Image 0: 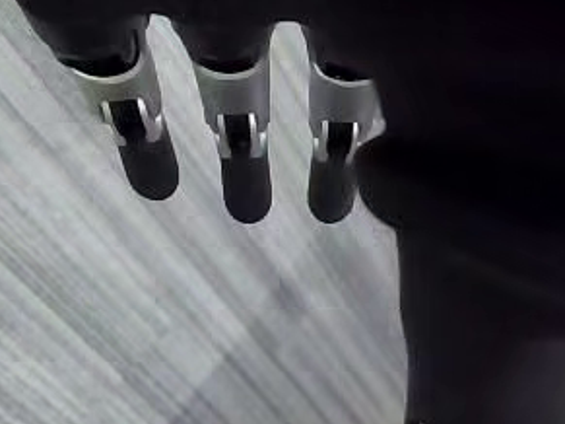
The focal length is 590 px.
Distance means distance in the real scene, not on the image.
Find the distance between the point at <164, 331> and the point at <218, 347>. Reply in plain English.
Best guess: 8.0 centimetres.
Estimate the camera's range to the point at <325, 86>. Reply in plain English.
Depth: 13.7 centimetres.
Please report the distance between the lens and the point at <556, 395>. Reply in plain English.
Approximately 5.5 centimetres.
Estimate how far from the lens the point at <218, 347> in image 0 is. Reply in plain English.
Looks like 78.1 centimetres.
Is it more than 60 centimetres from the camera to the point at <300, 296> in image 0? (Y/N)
Y.
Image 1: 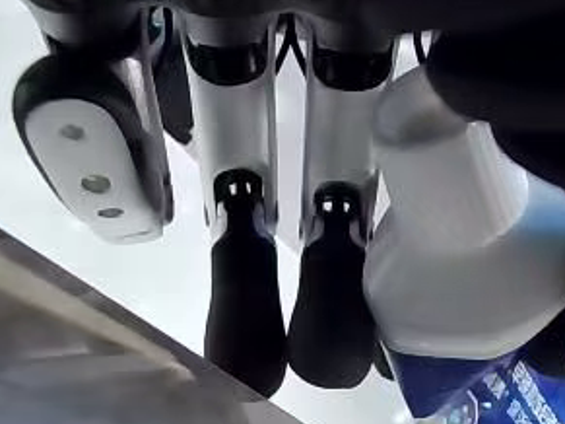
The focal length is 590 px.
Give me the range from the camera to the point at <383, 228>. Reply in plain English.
Looks like 10.8 centimetres.
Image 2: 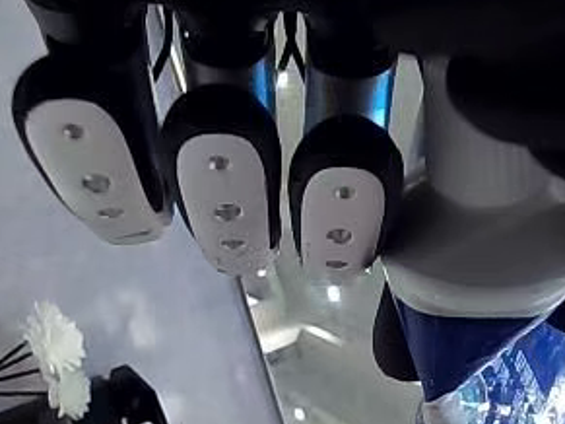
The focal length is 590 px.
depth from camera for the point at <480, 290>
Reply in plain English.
10.6 centimetres.
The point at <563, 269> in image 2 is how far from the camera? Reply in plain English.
The camera is 10.3 centimetres from the point at <563, 269> in image 2.
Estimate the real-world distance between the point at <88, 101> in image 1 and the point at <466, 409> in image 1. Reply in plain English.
Somewhere around 8.6 centimetres.
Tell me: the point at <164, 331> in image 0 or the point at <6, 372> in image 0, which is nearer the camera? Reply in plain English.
That would be the point at <6, 372> in image 0.
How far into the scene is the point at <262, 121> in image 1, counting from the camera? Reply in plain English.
It's roughly 15.9 centimetres from the lens.
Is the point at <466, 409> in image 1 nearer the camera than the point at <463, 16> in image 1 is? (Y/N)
N.
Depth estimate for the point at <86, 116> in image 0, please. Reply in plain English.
The camera is 72.4 centimetres from the point at <86, 116> in image 0.
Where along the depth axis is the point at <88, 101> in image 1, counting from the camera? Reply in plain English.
The point at <88, 101> in image 1 sits about 10.2 centimetres away.
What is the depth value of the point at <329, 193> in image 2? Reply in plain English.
Roughly 10.3 centimetres.
